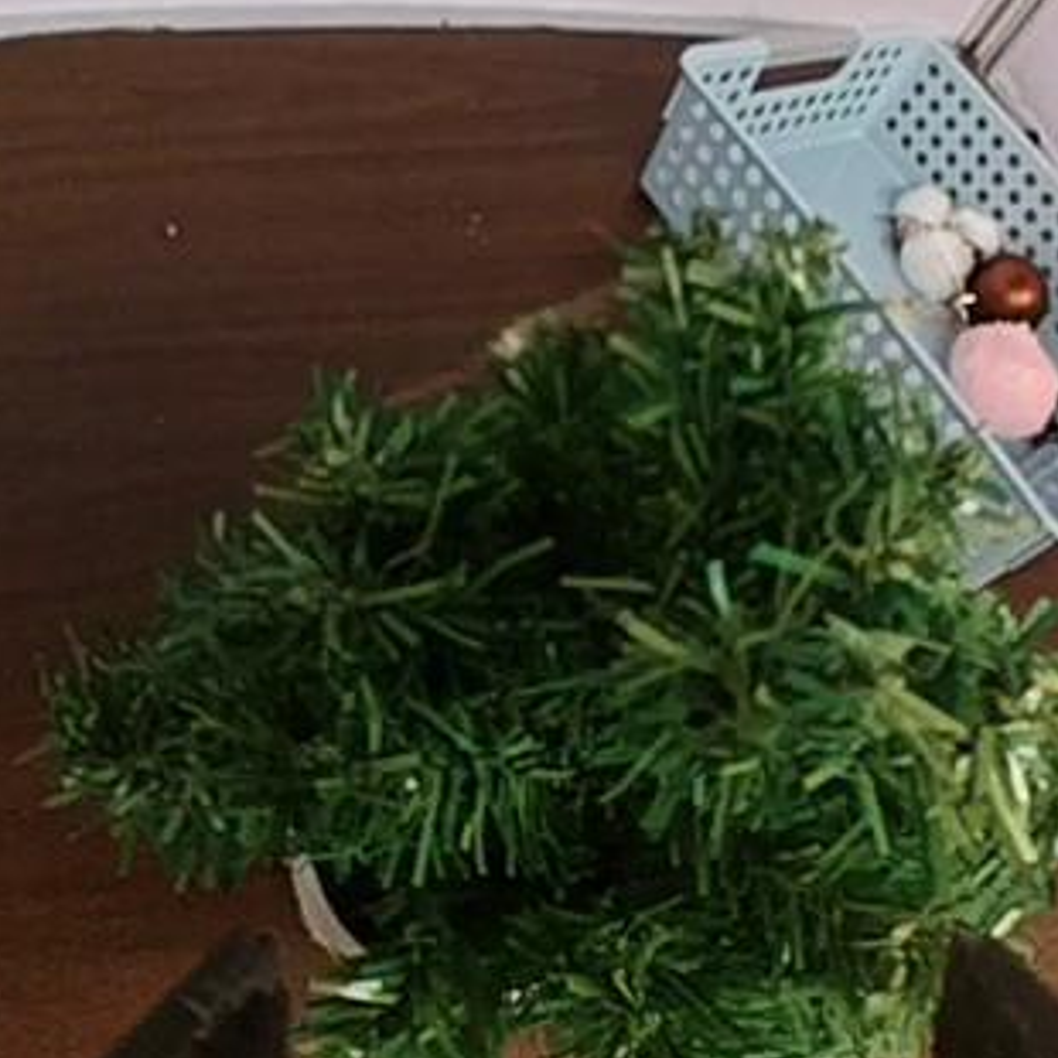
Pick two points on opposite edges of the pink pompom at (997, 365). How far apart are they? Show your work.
Actual size ≈ 6.4 cm
Edges: (974, 329), (1040, 432)
Size in the image = √((1040 - 974)² + (432 - 329)²) = 122 px
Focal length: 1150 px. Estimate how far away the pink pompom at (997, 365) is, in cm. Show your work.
Depth = focal length × actual size / size in the image = 1150 × 6.4 / 122 = 60.3 cm
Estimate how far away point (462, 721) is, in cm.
16.2
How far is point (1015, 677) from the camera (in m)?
0.131
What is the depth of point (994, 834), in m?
0.142
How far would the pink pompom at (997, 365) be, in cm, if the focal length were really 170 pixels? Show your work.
Depth = focal length × actual size / size in the image = 170 × 6.4 / 122 = 8.9 cm
